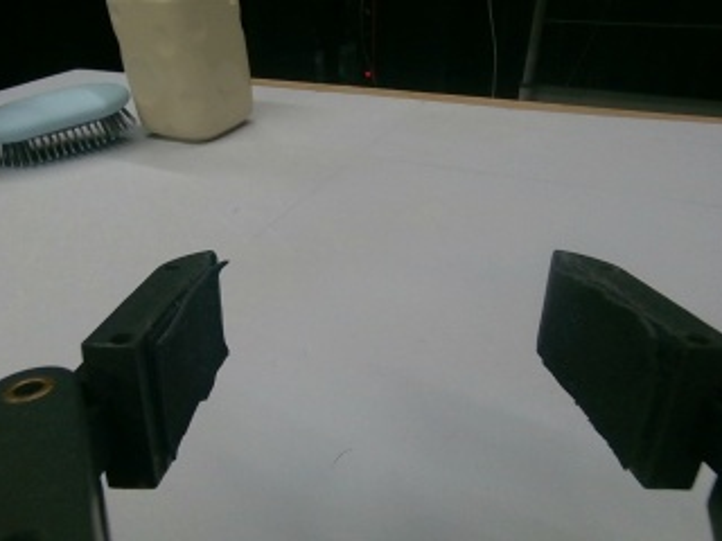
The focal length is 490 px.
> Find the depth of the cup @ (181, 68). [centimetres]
36.0
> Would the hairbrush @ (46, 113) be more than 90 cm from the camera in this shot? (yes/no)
No
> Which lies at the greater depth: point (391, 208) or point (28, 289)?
point (391, 208)
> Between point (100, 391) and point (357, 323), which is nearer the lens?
point (100, 391)
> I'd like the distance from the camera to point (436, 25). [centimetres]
155.1
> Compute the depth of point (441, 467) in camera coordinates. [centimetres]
15.3
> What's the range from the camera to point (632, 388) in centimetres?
7.9
